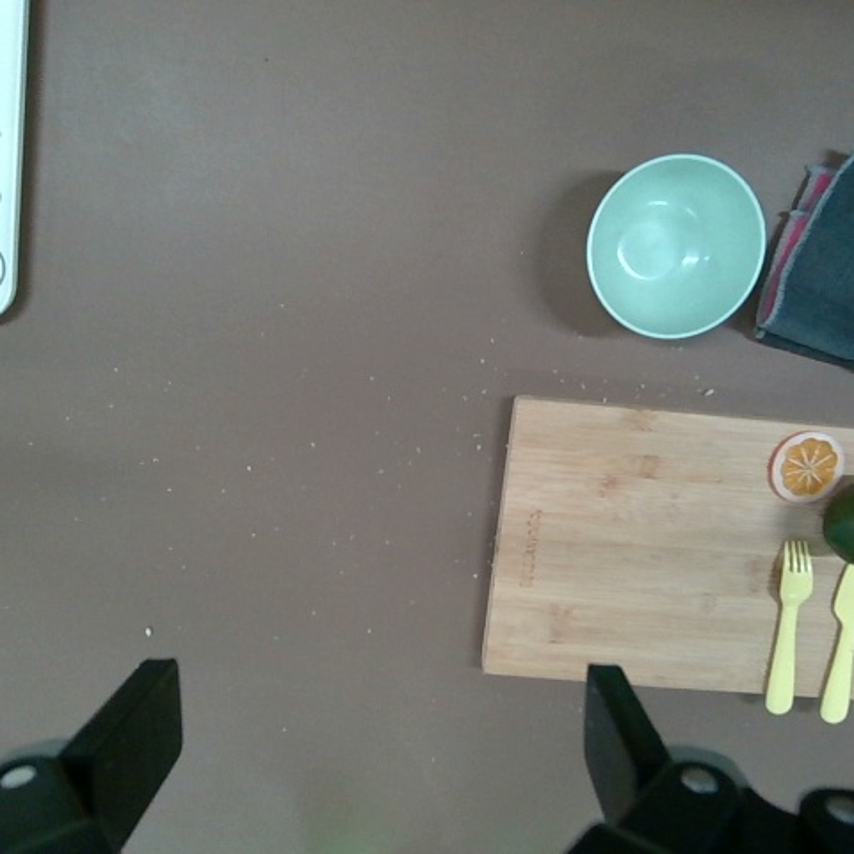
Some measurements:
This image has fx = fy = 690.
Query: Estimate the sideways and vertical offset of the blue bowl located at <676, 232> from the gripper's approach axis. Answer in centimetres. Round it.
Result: Right by 19 cm, up by 16 cm
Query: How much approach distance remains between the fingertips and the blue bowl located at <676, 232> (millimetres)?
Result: Approx. 344 mm
